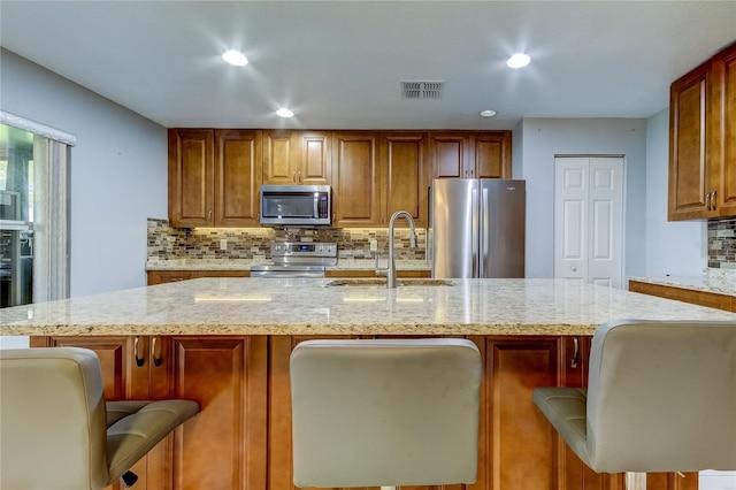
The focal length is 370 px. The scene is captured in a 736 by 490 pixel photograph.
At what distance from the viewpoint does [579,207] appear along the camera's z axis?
11.5ft

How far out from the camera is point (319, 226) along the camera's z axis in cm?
393

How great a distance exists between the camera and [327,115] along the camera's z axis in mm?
3389

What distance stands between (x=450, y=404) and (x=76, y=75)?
326 centimetres

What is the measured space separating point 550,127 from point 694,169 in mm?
1220

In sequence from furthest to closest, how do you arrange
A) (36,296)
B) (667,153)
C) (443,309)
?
1. (667,153)
2. (36,296)
3. (443,309)

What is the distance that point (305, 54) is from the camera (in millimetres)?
2291

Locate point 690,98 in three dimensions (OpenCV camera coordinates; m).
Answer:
(2.20, -1.00, 2.51)

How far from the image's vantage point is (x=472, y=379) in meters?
0.75

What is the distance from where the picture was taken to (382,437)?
0.76 m

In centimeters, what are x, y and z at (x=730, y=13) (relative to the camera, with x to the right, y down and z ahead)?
(184, -118, 187)

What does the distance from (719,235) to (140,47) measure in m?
4.15

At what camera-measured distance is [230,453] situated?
116 centimetres

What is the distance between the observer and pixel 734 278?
2.49 metres

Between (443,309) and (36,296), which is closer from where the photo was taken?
(443,309)

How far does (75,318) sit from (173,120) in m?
3.10

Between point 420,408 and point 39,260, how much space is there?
2.98 metres

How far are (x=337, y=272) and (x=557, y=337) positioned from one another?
8.20 ft

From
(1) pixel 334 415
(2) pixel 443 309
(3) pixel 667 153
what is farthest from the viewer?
(3) pixel 667 153

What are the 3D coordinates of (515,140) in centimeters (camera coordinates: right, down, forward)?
(147, -104, 366)

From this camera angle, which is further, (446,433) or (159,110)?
(159,110)

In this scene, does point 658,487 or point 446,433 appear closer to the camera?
point 446,433

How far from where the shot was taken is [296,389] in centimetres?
75
